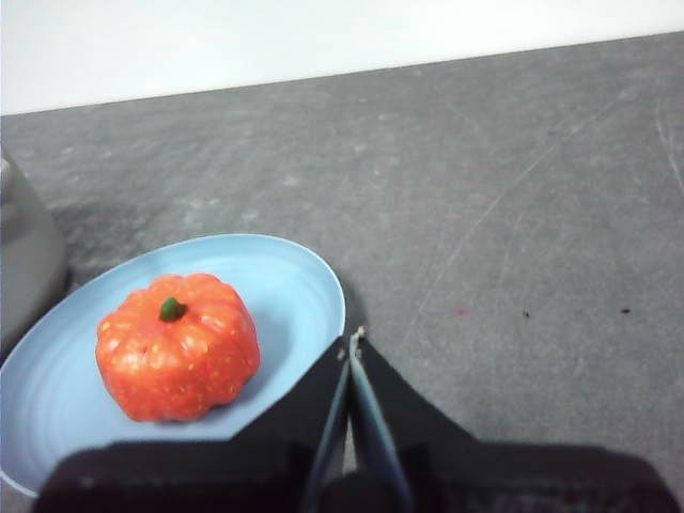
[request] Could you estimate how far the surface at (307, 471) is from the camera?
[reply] About 0.070 meters.
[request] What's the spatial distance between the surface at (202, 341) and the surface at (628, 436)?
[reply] About 0.199 meters.
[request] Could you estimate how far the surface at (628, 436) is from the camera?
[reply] About 0.215 meters.
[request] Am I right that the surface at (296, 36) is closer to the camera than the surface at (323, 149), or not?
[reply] No.
